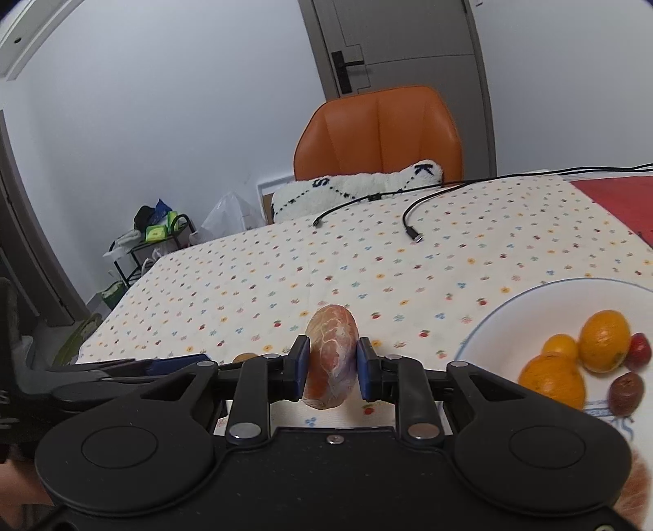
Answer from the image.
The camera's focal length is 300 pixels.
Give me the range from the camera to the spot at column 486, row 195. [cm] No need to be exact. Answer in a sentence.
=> It's roughly 38 cm from the lens.
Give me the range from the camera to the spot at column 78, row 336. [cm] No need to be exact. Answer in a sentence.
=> It's roughly 177 cm from the lens.
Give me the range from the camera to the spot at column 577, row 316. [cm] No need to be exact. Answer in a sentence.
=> It's roughly 15 cm from the lens.
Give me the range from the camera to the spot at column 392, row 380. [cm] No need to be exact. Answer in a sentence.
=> It's roughly 9 cm from the lens.
